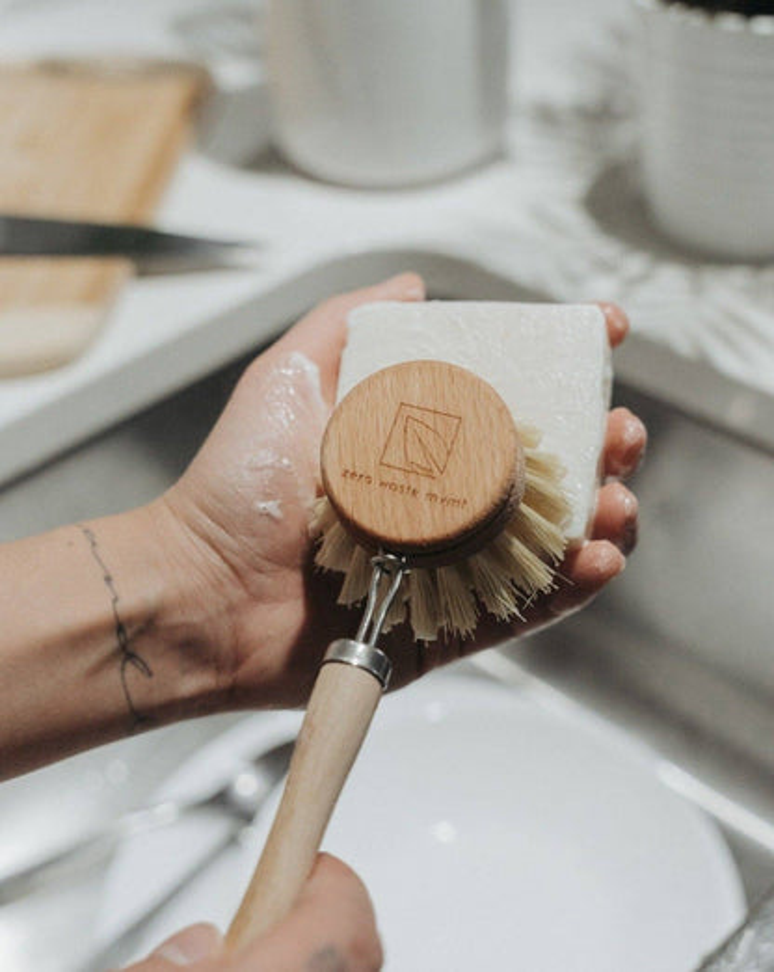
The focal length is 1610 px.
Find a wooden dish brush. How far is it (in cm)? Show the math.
Location: (417, 529)
Edges: (244, 943), (479, 378)
Apparent size = √((479 - 244)² + (943 - 378)²) = 612 px
Actual size ≈ 15.8 cm
Distance from the camera = focal length × actual size / apparent size = 1610 × 15.8 / 612 = 41.6 cm
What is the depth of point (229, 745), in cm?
60.2
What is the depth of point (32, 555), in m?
0.48
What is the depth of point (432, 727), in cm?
60.3
